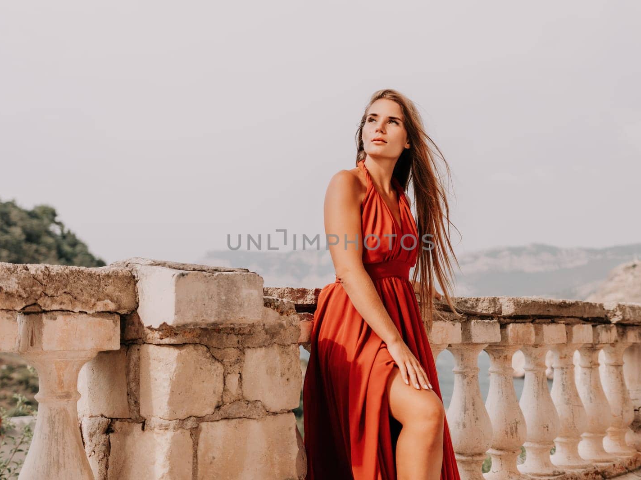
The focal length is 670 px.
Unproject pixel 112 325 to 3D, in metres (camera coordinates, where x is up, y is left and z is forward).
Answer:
(-0.27, 0.64, 2.10)

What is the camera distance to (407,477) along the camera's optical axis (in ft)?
7.46

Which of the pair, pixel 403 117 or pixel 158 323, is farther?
pixel 403 117

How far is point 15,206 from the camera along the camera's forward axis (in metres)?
23.4

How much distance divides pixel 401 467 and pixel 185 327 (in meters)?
0.89

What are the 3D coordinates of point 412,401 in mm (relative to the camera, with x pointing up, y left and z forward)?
(-550, -313, 2291)

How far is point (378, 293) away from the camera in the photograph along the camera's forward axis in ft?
8.64

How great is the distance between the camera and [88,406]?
92.5 inches

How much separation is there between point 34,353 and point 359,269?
3.72ft

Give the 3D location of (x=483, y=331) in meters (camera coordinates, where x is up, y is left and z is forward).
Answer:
(-0.46, -0.82, 3.38)

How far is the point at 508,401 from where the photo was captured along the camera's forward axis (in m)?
3.47

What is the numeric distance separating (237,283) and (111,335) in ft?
1.37

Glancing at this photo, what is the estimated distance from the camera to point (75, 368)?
204 centimetres

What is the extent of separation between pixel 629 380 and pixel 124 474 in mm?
3662

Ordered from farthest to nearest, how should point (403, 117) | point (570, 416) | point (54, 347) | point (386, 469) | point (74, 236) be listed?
point (74, 236) → point (570, 416) → point (403, 117) → point (386, 469) → point (54, 347)

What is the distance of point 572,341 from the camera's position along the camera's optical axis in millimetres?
3926

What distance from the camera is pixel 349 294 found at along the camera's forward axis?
2503 mm

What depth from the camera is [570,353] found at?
3997 mm

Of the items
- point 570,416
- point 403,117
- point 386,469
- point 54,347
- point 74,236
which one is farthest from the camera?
point 74,236

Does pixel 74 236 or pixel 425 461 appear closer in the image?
pixel 425 461

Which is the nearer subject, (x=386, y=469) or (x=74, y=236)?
(x=386, y=469)

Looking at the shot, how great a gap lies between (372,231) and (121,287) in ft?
3.20

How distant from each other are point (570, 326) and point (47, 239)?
68.9 feet
